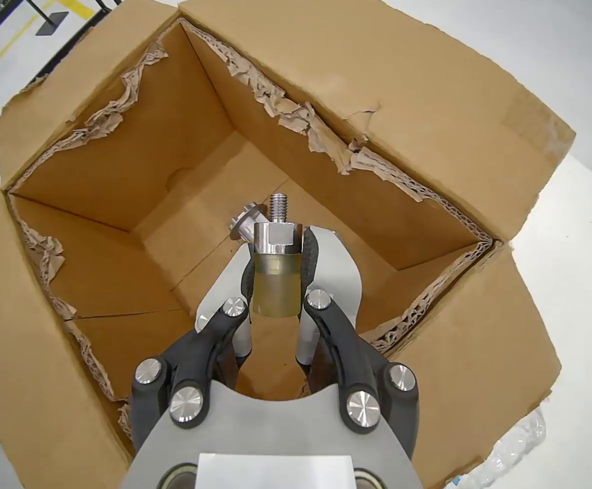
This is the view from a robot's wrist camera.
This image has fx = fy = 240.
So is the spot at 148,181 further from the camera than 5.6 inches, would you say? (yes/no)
Yes.
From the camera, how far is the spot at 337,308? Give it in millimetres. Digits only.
79
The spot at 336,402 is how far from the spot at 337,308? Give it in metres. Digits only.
0.026
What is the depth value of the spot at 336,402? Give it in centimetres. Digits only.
6.3
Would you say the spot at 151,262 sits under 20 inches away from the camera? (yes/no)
Yes.
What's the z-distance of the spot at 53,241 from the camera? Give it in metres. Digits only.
0.188
